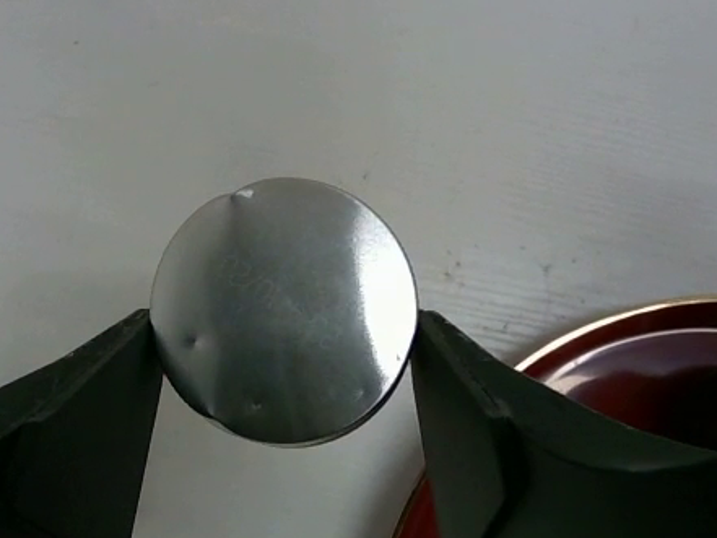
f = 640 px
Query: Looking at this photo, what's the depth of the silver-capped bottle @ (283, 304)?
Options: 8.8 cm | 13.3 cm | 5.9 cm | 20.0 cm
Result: 13.3 cm
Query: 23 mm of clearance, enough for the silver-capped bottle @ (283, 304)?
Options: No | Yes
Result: No
